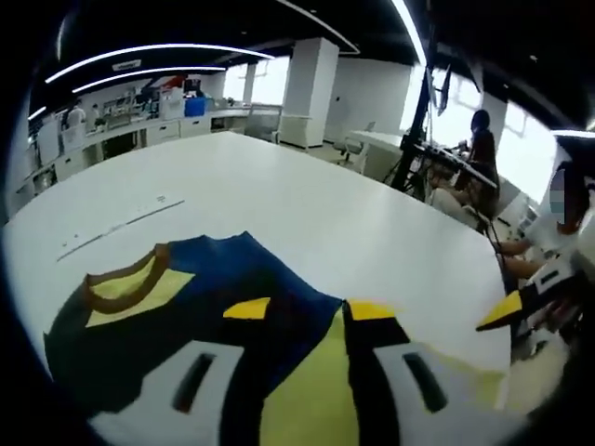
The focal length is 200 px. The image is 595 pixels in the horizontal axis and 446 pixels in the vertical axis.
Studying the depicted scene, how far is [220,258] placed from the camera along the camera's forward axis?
8.05 inches

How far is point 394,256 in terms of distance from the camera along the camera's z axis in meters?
0.260

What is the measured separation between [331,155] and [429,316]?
393.6 cm

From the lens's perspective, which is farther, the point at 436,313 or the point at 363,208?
the point at 363,208

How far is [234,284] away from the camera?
179mm

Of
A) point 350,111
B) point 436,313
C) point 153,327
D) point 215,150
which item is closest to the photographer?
point 153,327

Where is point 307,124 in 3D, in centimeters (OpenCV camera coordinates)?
(2.5, -194.7, 366.4)

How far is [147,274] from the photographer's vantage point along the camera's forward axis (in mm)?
159

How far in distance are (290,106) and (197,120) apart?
2.658m

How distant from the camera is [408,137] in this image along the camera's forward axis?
61.2 centimetres

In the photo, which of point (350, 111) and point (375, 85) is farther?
point (350, 111)

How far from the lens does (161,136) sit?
1.527 metres

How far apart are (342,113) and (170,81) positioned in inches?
215.18

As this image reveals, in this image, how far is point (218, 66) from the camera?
471.1 cm

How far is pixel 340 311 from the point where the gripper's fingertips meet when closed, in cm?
6.6

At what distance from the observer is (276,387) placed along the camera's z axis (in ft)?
0.348

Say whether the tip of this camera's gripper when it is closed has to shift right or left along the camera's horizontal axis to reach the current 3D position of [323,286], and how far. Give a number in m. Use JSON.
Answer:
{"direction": "right", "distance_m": 0.022}

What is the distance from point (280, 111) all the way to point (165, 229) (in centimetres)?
253.4

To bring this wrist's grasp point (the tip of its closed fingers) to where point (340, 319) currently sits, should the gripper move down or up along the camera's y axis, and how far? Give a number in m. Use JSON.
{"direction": "down", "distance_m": 0.041}

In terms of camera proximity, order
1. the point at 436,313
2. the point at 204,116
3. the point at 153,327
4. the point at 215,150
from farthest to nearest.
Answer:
1. the point at 204,116
2. the point at 215,150
3. the point at 436,313
4. the point at 153,327

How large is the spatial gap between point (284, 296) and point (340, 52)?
17.724 ft

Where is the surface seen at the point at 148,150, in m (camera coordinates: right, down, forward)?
(-0.624, -0.276, 0.554)

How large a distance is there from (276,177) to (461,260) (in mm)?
426

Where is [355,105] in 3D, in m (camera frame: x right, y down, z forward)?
(1.169, -2.700, 3.974)

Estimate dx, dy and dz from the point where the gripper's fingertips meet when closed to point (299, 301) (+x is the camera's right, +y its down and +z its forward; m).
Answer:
(-0.003, 0.026, 0.048)

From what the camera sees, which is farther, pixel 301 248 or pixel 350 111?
pixel 350 111

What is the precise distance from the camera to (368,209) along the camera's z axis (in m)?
0.371
